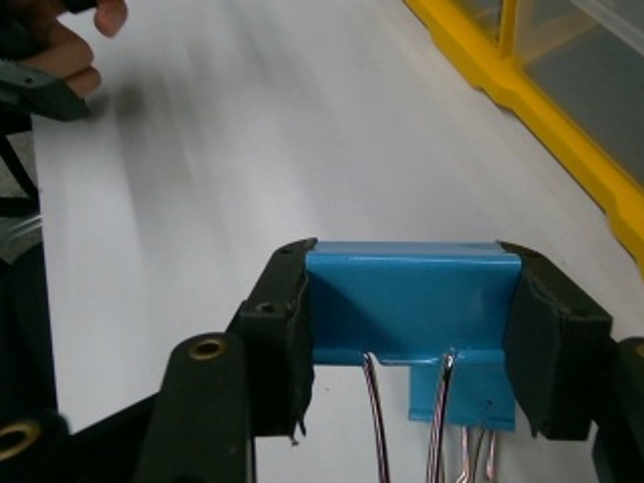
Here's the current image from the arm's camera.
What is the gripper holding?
A blue binder clip
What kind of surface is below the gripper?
It is a plain, flat white surface, like a tabletop.
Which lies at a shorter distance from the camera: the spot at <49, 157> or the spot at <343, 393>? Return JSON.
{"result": "spot at <343, 393>"}
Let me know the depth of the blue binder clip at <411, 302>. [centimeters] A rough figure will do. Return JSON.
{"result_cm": 8}
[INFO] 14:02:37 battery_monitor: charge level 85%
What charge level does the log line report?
85%
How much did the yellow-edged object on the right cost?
I can't tell its price from the photo.
